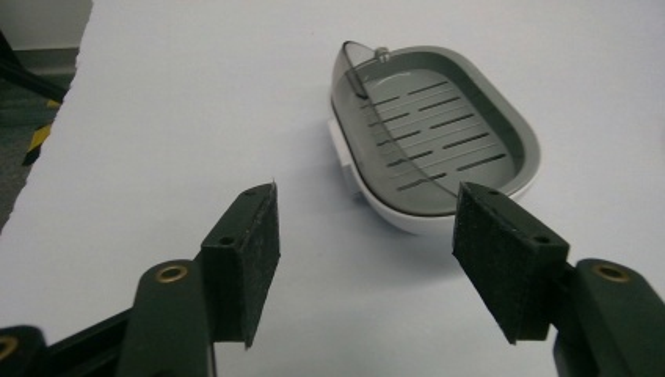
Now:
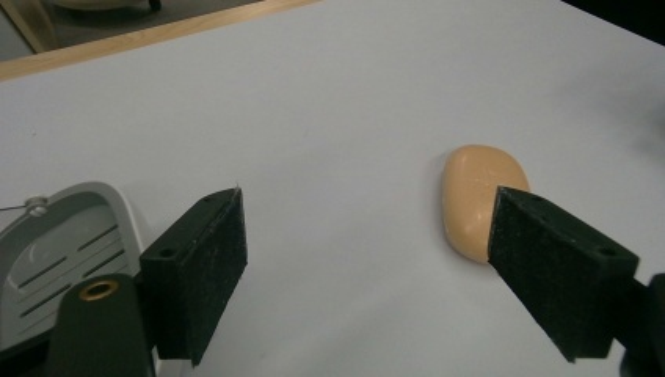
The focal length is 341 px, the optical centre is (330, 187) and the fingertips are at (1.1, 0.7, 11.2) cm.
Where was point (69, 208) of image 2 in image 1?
[402, 64]
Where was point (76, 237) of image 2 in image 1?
[406, 86]
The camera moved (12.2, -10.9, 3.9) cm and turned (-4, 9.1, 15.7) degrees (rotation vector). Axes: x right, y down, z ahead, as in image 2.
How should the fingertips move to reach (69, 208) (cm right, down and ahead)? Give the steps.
In image 1: (402, 64)
Lens distortion: small
With the camera's turn undone = (402, 64) rotated by (4, -9.1, -15.7) degrees = (309, 30)
Parallax in x = 309 − 69 = 240 px
Pixels from centre = 309 − 330 = -21 px
Depth = (focal length × move right − pixels from centre × move ahead) / parallax = (341 × 12.2 − (-21) × 3.9) / 240 = (4160.2 − (-81.9)) / 240 = 4242.1 / 240 = 17.7 cm
Right of the camera ≈ -13.7 cm
Down from the camera ≈ 1.1 cm
Offset = (right, down, depth) − fingertips = (-13.7, 1.1, 17.7) − (1.1, 0.7, 11.2) = (-14.8, 0.4, 6.5) cm
Would closing now pinch that exact spot? no
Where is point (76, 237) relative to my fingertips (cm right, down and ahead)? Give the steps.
In image 1: (406, 86)
Lens distortion: small
With the camera's turn undone = (406, 86) rotated by (4, -9.1, -15.7) degrees = (319, 52)
Parallax in x = 319 − 76 = 243 px
Pixels from centre = 319 − 330 = -11 px
Depth = (focal length × move right − pixels from centre × move ahead) / parallax = (341 × 12.2 − (-11) × 3.9) / 243 = (4160.2 − (-42.9)) / 243 = 4203.1 / 243 = 17.3 cm
Right of the camera ≈ -13.1 cm
Down from the camera ≈ 2.6 cm
Offset = (right, down, depth) − fingertips = (-13.1, 2.6, 17.3) − (1.1, 0.7, 11.2) = (-14.2, 1.9, 6.1) cm
Would closing now pinch that exact spot? no
